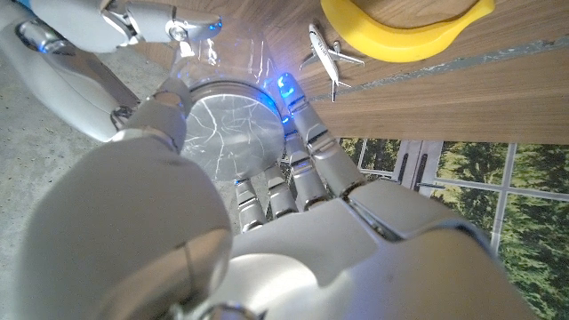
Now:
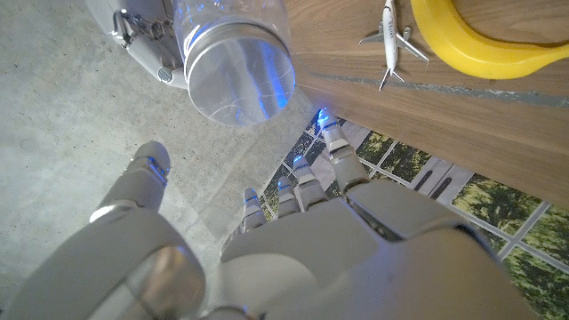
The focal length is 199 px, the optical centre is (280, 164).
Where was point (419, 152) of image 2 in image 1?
[389, 141]
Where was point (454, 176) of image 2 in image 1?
[428, 150]
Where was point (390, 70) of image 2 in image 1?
[336, 81]
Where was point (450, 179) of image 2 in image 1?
[425, 154]
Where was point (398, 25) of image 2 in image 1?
[327, 43]
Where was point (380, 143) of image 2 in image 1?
[352, 146]
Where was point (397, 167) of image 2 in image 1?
[376, 162]
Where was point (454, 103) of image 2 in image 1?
[400, 89]
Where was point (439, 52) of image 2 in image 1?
[370, 53]
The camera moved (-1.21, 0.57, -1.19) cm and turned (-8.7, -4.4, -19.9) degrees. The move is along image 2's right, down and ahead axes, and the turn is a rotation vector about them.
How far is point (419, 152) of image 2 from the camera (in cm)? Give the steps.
In image 1: (389, 141)
Lens distortion: small
Corrected for the turn = (389, 141) rotated by (8.7, 4.4, 19.9) degrees = (418, 153)
Shift in x = 418 - 419 = -1 px, too small to triangulate
Depth by eye ≈ 58.2 cm
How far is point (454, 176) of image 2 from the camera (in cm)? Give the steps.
In image 1: (428, 150)
Lens distortion: small
Corrected for the turn = (428, 150) rotated by (8.7, 4.4, 19.9) degrees = (454, 176)
Shift in x = 454 - 454 = 0 px, too small to triangulate
Depth by eye ≈ 49.3 cm
